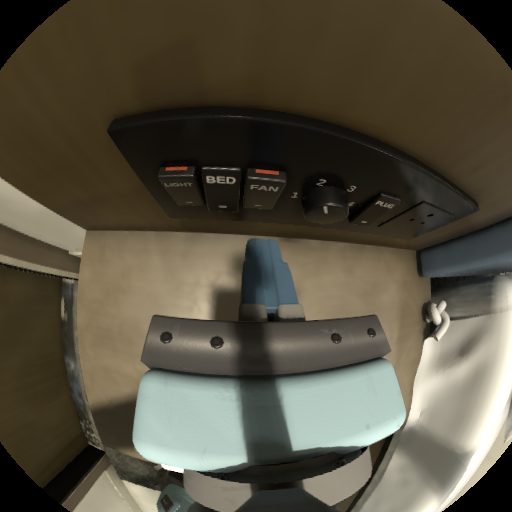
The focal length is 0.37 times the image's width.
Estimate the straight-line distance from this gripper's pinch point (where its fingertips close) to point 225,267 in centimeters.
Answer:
9.3

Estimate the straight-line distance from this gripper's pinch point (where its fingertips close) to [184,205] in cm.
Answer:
7.0

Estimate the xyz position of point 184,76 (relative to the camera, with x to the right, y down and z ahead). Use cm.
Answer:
(-2.6, -6.5, 4.4)

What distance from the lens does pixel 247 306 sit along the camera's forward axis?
0.077 meters

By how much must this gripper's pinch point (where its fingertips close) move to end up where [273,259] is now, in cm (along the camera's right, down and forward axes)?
(0.7, -0.1, -2.8)

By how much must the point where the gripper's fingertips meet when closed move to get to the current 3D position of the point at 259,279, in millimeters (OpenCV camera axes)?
(-1, 8, -41)

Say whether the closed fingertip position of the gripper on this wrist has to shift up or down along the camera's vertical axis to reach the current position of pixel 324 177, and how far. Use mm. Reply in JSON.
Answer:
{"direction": "up", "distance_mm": 47}

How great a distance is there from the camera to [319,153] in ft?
0.251

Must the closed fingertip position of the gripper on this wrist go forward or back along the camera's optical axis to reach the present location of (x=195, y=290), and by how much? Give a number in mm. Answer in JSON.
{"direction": "forward", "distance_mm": 75}

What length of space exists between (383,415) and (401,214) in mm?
145

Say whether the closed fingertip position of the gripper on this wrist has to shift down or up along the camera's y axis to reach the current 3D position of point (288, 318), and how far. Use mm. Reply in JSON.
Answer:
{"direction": "down", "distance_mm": 22}

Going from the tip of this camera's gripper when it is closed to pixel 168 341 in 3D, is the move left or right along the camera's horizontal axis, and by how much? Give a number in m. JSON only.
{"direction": "left", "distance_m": 0.032}

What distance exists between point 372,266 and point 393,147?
209 millimetres

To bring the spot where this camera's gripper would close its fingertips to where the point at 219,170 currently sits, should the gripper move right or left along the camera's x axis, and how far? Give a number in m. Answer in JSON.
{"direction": "left", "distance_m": 0.021}

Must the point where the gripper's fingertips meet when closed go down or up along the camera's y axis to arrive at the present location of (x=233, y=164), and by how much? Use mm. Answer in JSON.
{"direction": "up", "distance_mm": 49}

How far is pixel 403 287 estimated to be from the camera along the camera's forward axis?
0.240 metres

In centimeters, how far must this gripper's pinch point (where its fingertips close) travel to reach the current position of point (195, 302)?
11.2

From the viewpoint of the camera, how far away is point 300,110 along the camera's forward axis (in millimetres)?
61

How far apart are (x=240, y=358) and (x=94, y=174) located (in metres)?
0.147

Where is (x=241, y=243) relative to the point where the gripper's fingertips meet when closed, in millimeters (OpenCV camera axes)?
(-19, -18, 92)
